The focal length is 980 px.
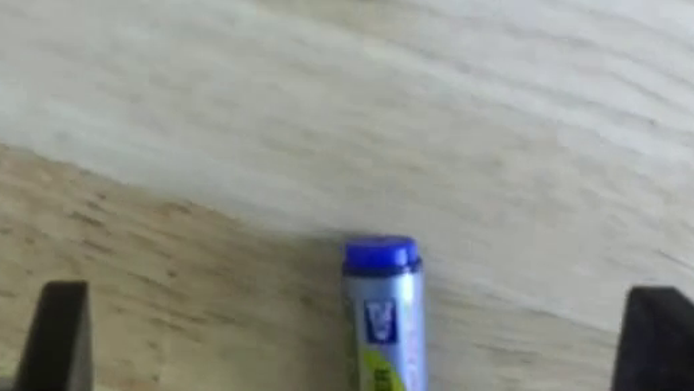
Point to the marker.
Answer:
(391, 390)

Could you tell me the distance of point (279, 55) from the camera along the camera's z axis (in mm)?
239

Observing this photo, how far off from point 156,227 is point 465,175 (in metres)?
0.076

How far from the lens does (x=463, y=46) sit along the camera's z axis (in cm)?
24.3

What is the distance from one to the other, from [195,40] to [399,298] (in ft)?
0.259

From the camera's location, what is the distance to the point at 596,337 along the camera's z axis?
0.838ft

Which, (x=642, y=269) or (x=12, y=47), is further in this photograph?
(x=642, y=269)

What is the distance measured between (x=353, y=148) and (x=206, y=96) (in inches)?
1.50

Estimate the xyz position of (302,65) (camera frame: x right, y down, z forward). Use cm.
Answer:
(-1.1, -3.1, 24.0)

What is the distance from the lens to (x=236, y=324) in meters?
0.245

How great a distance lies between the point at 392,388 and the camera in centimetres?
24.3

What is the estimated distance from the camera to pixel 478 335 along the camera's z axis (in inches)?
9.93

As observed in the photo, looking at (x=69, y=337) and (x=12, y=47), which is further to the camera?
(x=12, y=47)

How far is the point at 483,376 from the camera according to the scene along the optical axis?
0.254 m

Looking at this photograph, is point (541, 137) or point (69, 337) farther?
point (541, 137)

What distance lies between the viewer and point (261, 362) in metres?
0.247

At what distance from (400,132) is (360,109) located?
11mm

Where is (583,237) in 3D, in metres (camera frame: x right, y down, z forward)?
(0.056, 0.010, 0.252)
